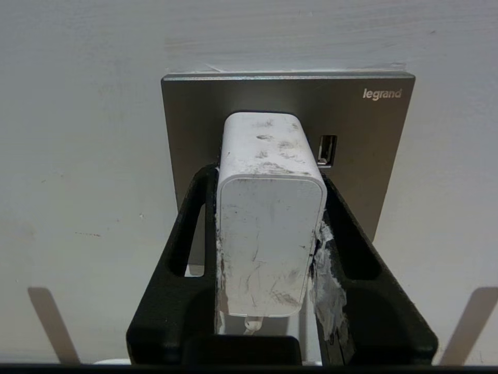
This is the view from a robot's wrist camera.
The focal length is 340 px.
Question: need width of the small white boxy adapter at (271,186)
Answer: About 1.2 in.

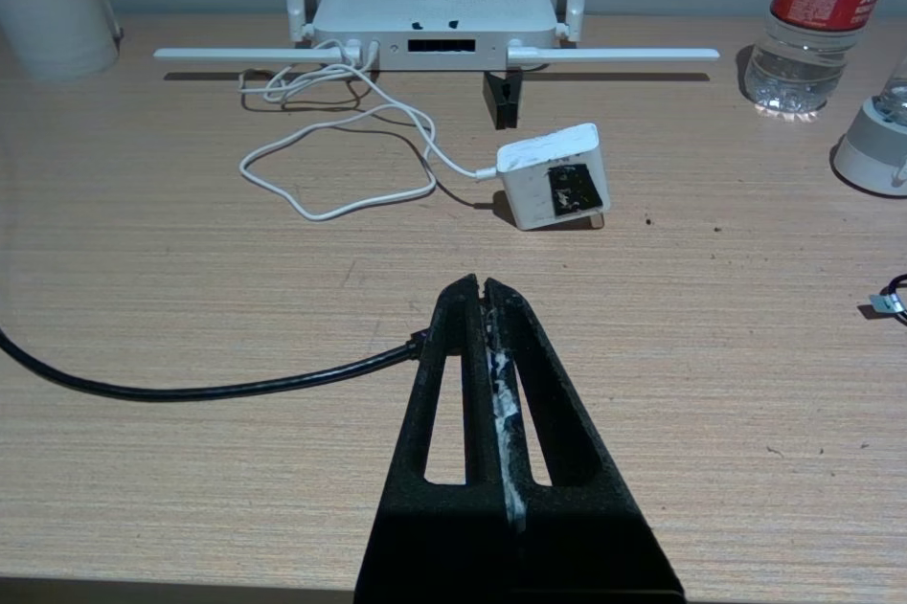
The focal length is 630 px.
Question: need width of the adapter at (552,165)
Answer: About 2.3 in.

